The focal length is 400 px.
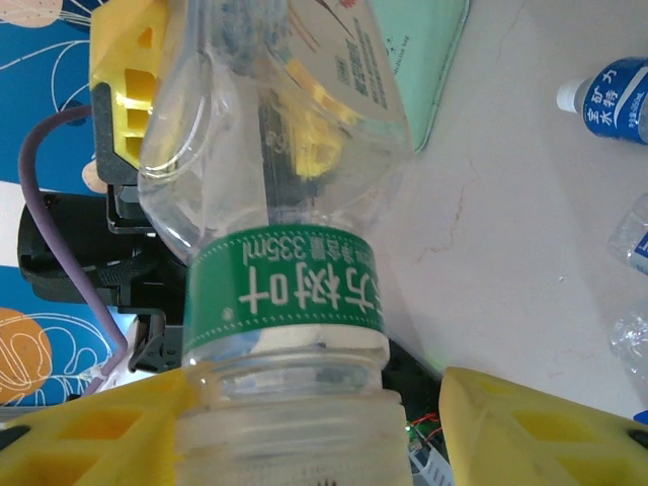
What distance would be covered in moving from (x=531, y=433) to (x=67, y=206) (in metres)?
0.247

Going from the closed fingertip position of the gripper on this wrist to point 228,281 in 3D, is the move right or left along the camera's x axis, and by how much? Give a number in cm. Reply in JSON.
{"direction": "left", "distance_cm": 1.8}

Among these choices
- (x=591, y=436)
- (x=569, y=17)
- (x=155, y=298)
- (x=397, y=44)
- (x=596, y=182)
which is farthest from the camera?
(x=397, y=44)

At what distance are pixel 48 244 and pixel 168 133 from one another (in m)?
0.177

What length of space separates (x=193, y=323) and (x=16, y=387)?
2.462 ft

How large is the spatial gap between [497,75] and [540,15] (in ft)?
0.241

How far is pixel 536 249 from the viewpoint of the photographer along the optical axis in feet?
1.345

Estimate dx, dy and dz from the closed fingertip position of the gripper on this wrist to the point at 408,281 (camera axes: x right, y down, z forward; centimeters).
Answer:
(12.6, 2.4, 49.4)

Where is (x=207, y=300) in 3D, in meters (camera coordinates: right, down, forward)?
(-0.021, 0.010, 0.072)

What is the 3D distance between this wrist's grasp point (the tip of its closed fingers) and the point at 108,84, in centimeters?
11.7

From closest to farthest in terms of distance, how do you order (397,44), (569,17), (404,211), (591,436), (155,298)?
(591,436) < (155,298) < (569,17) < (397,44) < (404,211)

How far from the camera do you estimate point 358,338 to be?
2.76 inches

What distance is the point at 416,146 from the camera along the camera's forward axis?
23.34 inches

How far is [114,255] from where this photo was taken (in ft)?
0.758

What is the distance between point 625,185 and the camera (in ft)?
1.129

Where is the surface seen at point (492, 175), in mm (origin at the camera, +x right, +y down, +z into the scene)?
(206, -82, 479)

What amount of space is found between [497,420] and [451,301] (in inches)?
18.13

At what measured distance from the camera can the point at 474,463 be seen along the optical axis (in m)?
0.072

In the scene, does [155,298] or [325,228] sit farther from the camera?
[155,298]

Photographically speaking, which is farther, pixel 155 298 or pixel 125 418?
pixel 155 298

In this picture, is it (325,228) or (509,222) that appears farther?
(509,222)

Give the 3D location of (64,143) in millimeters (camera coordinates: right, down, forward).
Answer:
(-369, -143, 565)

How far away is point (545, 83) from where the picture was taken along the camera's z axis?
434 mm

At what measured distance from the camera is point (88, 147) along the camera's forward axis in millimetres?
577

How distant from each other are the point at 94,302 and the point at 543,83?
1.574 feet

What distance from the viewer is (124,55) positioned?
0.416 feet

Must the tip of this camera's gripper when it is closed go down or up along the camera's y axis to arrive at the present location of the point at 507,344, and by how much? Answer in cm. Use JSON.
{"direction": "down", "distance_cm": 7.5}
